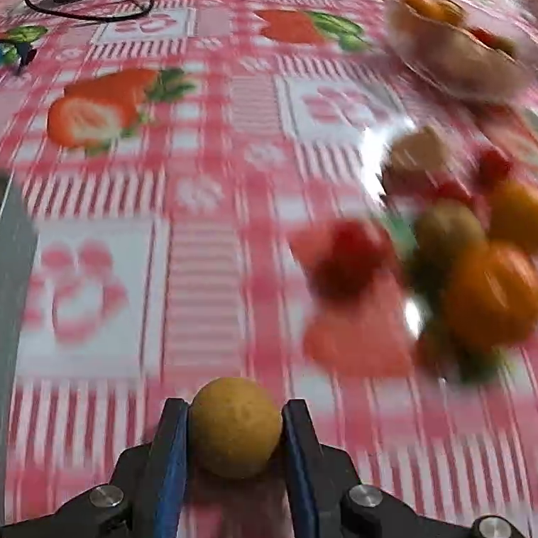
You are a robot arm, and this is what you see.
Does the tan round fruit fit in 6 centimeters of space side to side? Answer yes or no.
yes

